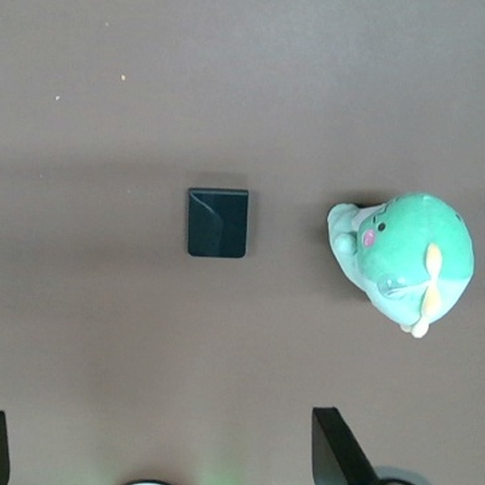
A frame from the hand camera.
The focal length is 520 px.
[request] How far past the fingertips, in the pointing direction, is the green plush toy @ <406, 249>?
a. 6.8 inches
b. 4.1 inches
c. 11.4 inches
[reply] c
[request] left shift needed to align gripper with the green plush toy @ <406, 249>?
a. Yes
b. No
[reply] b
